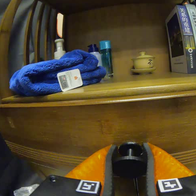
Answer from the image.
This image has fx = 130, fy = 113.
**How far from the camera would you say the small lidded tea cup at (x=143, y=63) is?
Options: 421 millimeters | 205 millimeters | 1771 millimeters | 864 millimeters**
421 millimeters

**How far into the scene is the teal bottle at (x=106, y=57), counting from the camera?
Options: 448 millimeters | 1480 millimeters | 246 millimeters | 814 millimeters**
448 millimeters

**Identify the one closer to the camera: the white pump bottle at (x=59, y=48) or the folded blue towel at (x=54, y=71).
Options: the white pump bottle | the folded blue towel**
the folded blue towel

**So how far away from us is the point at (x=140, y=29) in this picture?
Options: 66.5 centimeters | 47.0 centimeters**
47.0 centimeters

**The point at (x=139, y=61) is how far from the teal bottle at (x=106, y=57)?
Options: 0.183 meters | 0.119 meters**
0.119 meters

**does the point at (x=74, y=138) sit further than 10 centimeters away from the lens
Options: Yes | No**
Yes

